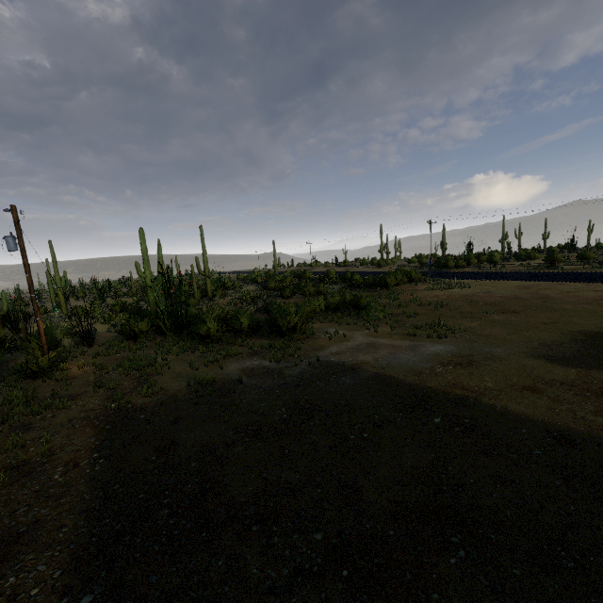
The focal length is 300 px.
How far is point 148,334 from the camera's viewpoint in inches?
810

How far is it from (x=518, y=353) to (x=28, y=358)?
21.1 m

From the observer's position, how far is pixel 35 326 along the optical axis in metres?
32.8

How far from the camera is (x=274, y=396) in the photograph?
10.4 m

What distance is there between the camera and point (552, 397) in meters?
8.59

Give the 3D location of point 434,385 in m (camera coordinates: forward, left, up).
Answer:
(9.98, -4.41, -2.79)

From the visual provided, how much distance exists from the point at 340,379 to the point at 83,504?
26.0ft

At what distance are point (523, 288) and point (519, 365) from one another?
60.3 ft

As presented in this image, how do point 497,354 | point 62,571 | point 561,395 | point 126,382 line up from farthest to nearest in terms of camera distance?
point 126,382
point 497,354
point 561,395
point 62,571

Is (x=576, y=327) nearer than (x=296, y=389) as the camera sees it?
No

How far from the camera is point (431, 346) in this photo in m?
14.0

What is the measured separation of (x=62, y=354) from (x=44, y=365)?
15.4 ft

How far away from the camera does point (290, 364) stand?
1358 cm

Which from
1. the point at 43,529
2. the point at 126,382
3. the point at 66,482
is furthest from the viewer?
the point at 126,382

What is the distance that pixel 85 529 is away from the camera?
559 centimetres

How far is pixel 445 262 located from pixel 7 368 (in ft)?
168

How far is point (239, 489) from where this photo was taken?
20.0 ft

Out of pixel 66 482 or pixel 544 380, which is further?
pixel 544 380

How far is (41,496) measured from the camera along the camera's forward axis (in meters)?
6.65

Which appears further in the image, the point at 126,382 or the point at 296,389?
the point at 126,382

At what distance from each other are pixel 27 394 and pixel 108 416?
4760 mm

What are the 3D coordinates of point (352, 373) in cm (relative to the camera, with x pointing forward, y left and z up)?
(1175, -200, -281)

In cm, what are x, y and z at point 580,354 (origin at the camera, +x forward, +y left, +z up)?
(1124, -1042, -198)
